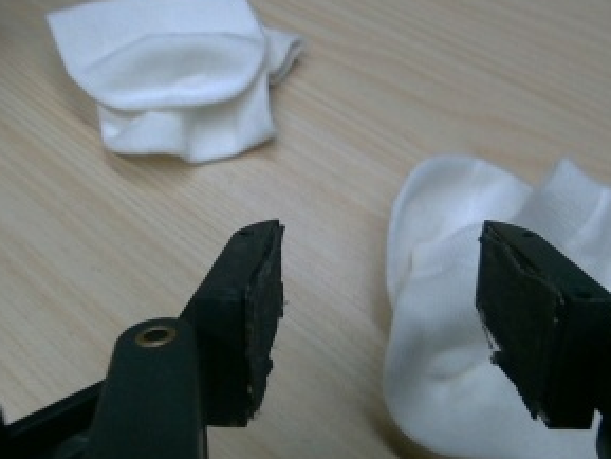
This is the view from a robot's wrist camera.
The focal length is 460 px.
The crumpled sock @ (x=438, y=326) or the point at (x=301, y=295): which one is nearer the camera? the crumpled sock @ (x=438, y=326)
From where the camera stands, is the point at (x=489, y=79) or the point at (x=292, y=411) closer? the point at (x=292, y=411)
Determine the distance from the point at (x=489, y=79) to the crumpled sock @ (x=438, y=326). 13.9 centimetres
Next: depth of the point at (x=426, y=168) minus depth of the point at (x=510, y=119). -4.5 centimetres
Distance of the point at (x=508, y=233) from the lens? 9.0 centimetres
